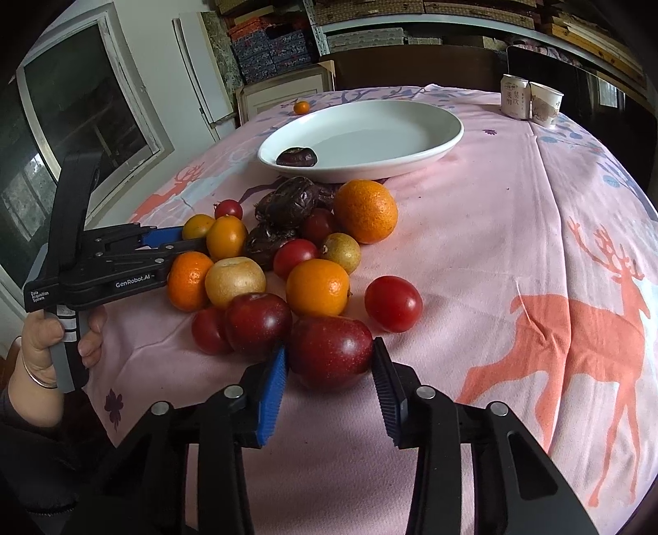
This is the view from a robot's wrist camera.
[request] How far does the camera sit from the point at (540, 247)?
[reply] The camera is 141 mm from the point at (540, 247).
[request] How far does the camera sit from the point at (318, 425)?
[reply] The camera is 106 mm from the point at (318, 425).
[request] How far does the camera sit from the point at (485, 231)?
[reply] The camera is 164 mm from the point at (485, 231).
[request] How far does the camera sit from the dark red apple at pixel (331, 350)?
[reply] The camera is 101 mm from the dark red apple at pixel (331, 350).
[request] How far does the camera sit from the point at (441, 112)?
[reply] The camera is 263 mm from the point at (441, 112).
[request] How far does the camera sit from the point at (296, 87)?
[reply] The camera is 1058 mm from the point at (296, 87).
